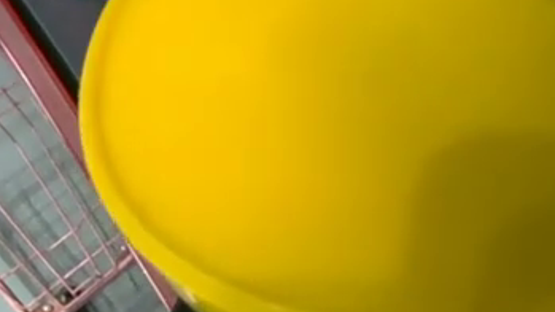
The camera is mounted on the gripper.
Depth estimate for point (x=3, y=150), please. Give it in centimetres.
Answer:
145.8
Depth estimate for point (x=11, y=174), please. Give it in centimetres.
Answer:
142.7
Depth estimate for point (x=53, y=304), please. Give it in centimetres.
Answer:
126.6
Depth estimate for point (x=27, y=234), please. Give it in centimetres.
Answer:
134.7
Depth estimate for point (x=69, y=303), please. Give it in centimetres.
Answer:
123.6
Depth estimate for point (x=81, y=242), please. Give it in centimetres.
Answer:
131.2
